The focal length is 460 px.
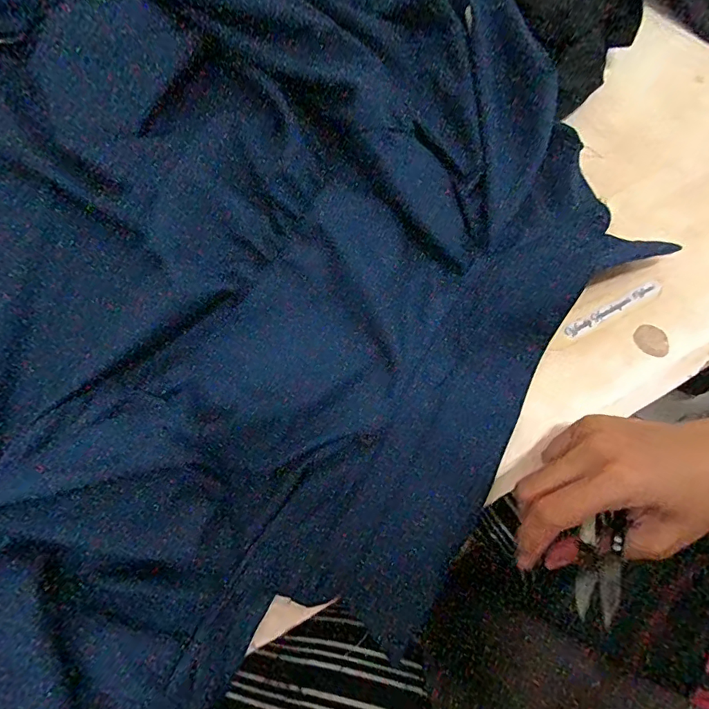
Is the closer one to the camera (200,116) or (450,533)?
(450,533)

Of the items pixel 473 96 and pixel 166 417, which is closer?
pixel 166 417

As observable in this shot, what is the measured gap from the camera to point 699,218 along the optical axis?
391 millimetres

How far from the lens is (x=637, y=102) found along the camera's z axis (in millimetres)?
426

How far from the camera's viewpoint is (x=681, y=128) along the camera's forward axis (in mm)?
426

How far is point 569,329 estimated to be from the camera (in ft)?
1.164

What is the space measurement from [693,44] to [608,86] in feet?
0.420

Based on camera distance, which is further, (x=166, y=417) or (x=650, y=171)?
(x=650, y=171)

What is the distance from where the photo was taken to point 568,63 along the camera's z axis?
440 millimetres

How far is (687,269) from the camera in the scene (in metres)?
0.373

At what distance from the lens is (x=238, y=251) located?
36.3cm

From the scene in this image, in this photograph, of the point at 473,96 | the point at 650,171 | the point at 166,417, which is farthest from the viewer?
the point at 650,171

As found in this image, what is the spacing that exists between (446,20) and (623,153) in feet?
0.659

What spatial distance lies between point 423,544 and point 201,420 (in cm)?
18.6

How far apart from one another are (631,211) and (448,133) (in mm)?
174

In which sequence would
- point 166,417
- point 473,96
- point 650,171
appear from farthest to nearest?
point 650,171 > point 473,96 > point 166,417

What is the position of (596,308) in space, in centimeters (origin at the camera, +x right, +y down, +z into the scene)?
(19.2, -3.6, 36.1)

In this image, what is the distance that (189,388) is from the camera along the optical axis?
339 millimetres

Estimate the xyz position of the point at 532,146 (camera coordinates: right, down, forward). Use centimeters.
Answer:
(14.7, -17.3, 37.8)

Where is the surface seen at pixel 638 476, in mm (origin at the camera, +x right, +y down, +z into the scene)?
(152, 65, 244)

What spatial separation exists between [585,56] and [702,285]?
0.809 feet

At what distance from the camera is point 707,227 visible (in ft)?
1.270

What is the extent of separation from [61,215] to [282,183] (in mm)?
191
